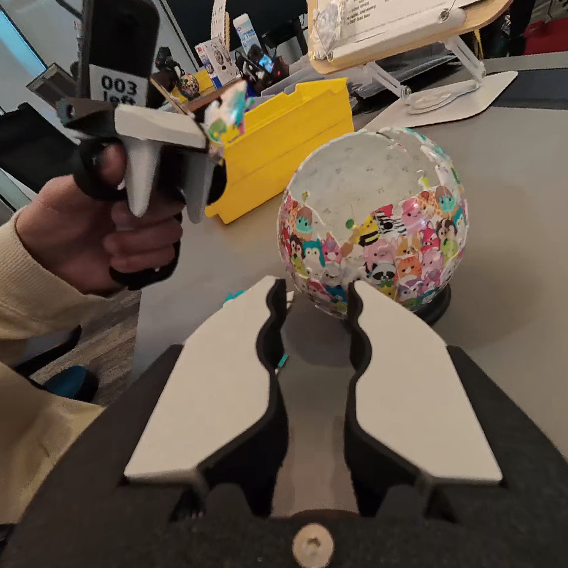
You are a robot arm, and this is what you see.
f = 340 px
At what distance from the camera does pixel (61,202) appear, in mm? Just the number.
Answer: 249
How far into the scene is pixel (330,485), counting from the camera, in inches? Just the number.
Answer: 7
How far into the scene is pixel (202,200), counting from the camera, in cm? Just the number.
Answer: 23
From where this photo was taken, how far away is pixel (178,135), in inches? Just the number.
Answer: 7
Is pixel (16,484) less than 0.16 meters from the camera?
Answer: Nope.
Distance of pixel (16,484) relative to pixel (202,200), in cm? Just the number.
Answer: 26
